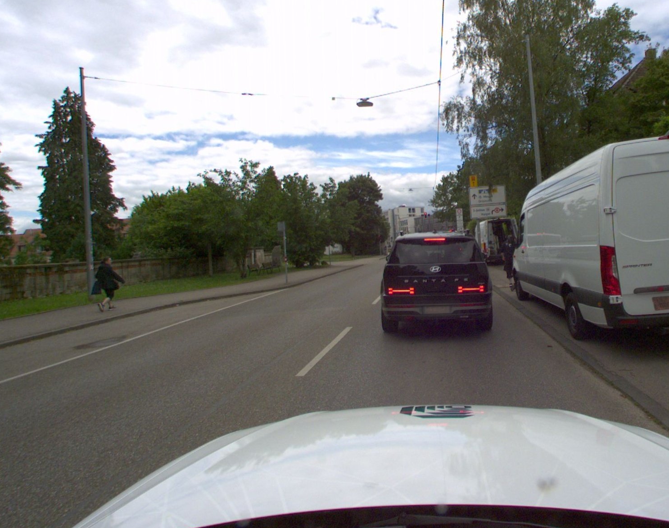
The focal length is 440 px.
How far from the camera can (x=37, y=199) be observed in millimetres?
51865

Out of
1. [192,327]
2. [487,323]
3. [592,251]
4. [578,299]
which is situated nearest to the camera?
[592,251]

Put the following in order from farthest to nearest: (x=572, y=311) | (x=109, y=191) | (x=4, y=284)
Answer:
1. (x=109, y=191)
2. (x=4, y=284)
3. (x=572, y=311)

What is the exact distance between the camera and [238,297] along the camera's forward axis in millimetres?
17778

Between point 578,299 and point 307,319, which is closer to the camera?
point 578,299

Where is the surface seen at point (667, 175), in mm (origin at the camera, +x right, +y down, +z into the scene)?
(3864, -1009, 4340)

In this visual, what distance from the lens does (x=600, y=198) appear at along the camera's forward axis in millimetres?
4591

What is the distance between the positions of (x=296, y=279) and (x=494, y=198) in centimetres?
1150

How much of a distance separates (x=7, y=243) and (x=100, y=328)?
50.6 meters

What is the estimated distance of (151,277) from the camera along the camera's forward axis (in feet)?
90.3

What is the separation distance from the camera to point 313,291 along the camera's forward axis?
16.8 metres

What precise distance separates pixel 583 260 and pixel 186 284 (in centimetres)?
2209

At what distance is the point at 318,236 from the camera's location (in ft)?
114

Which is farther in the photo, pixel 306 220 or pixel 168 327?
pixel 306 220

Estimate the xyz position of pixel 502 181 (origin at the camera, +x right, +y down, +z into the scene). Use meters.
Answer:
(10.08, -4.88, 24.49)

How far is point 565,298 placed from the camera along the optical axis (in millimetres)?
6092

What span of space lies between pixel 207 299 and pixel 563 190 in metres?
14.0

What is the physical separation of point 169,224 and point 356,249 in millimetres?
49662

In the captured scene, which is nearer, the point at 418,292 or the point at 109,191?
the point at 418,292

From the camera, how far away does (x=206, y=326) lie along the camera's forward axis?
10528mm

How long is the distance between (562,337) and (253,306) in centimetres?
940

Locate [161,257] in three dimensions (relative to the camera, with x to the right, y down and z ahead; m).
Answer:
(-10.59, -0.54, 31.22)

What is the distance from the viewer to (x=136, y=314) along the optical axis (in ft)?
47.5
